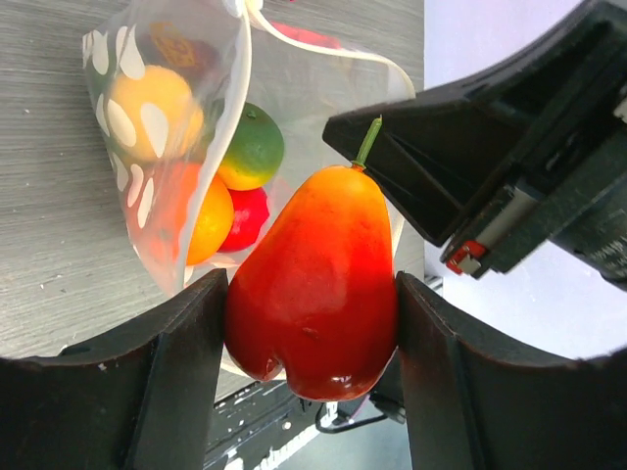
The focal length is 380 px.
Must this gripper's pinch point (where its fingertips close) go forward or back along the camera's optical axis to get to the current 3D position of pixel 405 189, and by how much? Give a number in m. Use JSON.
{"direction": "forward", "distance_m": 0.028}

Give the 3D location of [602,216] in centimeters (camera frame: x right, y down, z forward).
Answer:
(9.4, -0.6, 12.3)

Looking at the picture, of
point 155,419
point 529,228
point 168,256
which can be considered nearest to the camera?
point 155,419

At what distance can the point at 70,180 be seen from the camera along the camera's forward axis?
300mm

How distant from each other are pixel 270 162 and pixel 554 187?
217mm

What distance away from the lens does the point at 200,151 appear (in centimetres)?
14.7

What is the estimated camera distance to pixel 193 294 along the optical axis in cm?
11.6

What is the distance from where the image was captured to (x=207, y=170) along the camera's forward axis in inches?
5.50

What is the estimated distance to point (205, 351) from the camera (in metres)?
0.116

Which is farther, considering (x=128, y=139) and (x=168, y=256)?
(x=128, y=139)

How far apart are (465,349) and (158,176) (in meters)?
0.180

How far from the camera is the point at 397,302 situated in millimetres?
129

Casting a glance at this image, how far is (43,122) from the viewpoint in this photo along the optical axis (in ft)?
0.930

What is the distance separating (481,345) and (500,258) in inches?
2.93

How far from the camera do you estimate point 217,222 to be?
27.2 centimetres

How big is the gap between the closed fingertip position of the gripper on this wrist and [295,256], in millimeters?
31

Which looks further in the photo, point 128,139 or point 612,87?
point 128,139

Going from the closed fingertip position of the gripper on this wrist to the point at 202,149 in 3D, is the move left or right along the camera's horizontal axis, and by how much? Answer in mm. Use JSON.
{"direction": "left", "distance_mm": 40}

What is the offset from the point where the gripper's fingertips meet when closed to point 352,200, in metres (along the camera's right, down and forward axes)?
(0.015, -0.029, -0.024)

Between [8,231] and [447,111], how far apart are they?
30.6cm

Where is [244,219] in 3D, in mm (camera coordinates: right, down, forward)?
(-59, -14, 326)

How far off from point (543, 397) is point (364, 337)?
0.228 feet

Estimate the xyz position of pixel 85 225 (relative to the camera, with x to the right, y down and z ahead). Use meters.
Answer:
(-0.187, -0.009, 0.312)

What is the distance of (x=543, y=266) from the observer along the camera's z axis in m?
0.656

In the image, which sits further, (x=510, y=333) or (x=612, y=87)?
(x=510, y=333)

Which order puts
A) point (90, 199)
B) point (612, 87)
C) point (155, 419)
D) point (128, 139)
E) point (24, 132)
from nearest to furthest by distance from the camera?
point (155, 419) → point (612, 87) → point (128, 139) → point (24, 132) → point (90, 199)

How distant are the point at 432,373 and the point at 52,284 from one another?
312 mm
